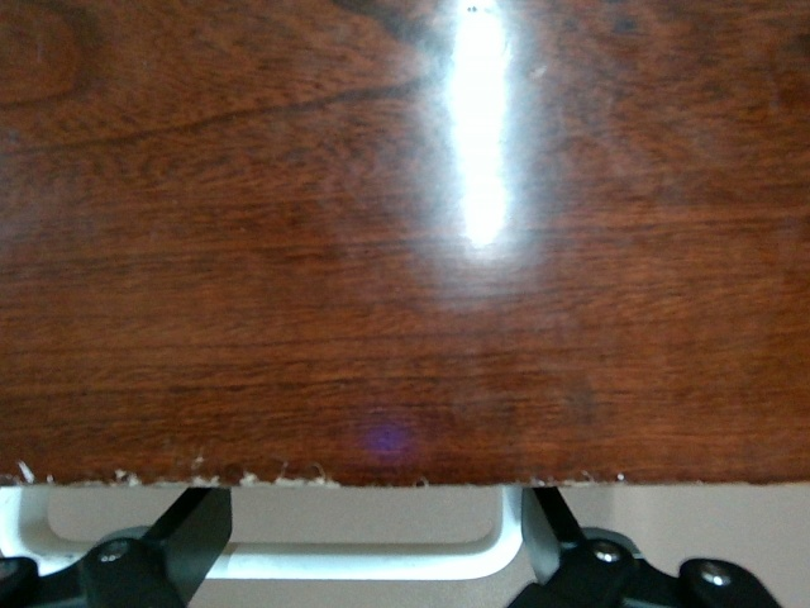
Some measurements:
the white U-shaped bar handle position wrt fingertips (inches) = 4.3 left; 0.3 down; 0.4 back
